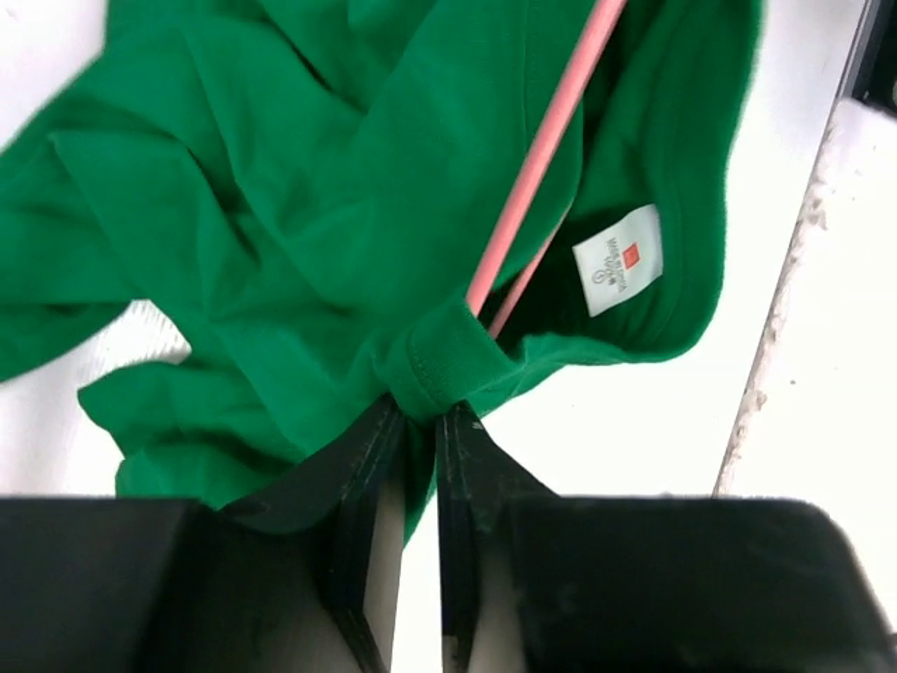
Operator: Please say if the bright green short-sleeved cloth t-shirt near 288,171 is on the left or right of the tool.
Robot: left
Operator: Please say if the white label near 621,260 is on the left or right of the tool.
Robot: right
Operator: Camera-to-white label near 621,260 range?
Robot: about 7.2 in
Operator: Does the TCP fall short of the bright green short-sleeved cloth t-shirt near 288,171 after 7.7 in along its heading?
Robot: no
